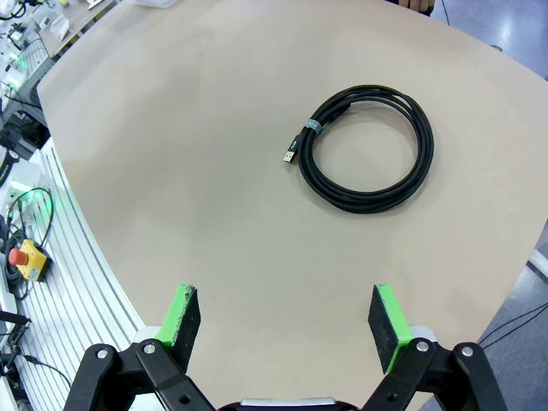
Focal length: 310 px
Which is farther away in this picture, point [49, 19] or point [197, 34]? Point [49, 19] is further.
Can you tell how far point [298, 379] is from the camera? Looks like 26.5 cm.
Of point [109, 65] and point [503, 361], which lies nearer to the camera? Point [109, 65] is closest.
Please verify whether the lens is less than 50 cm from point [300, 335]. yes
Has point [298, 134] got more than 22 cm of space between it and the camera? yes
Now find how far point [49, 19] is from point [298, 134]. They're about 278.2 cm apart.
